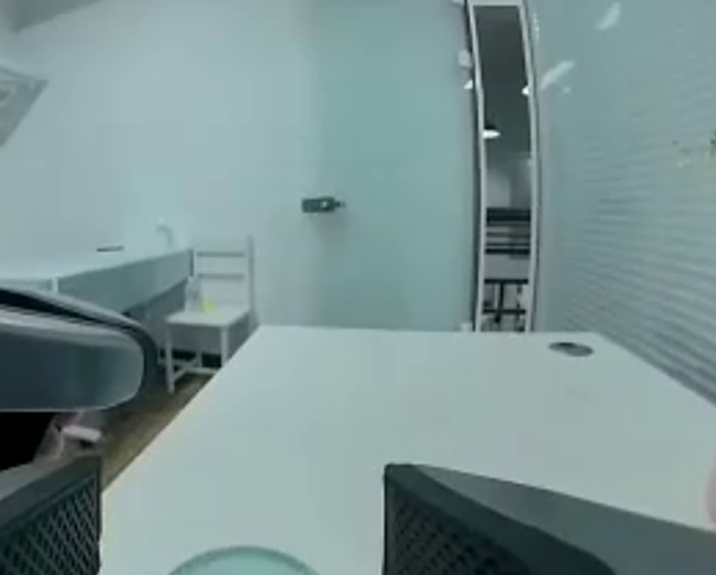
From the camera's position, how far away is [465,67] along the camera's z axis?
2036mm

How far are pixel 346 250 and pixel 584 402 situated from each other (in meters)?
1.801

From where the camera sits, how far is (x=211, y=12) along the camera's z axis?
2023 millimetres

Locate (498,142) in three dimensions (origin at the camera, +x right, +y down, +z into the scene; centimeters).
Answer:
(110.0, -107.0, 315.4)

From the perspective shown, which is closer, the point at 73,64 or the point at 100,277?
the point at 100,277

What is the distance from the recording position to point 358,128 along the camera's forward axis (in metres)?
2.116

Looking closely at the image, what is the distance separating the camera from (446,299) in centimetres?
226.2

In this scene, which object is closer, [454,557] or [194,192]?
[454,557]

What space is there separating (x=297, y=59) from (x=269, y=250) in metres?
1.057

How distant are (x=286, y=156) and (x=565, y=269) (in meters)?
1.536

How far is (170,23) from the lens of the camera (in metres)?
2.038

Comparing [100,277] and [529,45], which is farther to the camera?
[100,277]

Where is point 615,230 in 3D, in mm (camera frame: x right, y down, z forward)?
(530, -107, 844)

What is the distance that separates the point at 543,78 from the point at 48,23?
303.3cm

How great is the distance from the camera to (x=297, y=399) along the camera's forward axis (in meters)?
0.475

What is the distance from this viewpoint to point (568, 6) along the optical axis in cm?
90.1

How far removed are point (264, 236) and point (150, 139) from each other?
0.915 meters

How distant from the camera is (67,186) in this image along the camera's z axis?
2.216m

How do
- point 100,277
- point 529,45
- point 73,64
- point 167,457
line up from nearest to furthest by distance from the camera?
point 167,457, point 529,45, point 100,277, point 73,64

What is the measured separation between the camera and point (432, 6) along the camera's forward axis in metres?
1.982

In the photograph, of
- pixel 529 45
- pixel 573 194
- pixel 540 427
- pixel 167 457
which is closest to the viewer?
pixel 167 457

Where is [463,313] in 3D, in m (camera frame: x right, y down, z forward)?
(0.551, 0.138, 2.268)

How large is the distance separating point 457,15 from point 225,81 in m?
1.295
